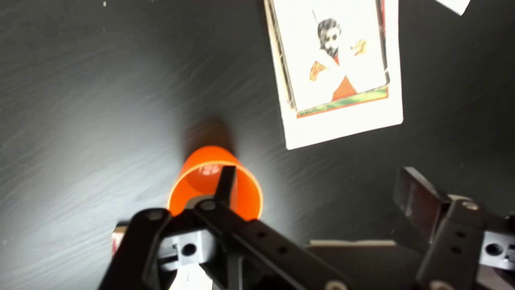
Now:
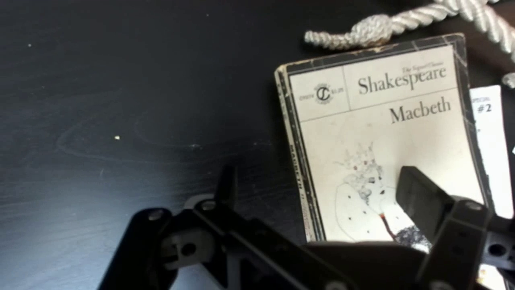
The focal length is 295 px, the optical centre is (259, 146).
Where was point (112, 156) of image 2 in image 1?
[105, 11]
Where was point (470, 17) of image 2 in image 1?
out of view
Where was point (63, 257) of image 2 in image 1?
[101, 79]
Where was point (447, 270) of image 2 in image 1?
on the gripper
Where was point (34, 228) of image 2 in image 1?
[79, 65]
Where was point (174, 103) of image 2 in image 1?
out of view
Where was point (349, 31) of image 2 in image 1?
out of view
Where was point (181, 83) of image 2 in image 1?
out of view
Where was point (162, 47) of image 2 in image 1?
out of view
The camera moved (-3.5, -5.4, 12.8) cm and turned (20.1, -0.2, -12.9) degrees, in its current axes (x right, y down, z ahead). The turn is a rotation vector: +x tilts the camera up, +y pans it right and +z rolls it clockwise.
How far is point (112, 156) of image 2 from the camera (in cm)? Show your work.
In image 1: (105, 11)
Lens distortion: small
With the camera's turn undone = (105, 11) rotated by (-20.1, 0.2, 12.9) degrees = (142, 96)
Disparity in y = 96 - 156 = -60 px
Pixels from centre = 96 - 146 = -50 px
Depth = (focal length * move down - pixels from centre * move ahead) / disparity = (295 * (-5.4) - (-50) * 12.8) / (-60) = (-1593 - (-640)) / (-60) = -953 / (-60) = 15.9 cm
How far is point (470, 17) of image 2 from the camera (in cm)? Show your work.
In image 1: out of view, so can't triangulate
Depth by eye ≈ 18.2 cm
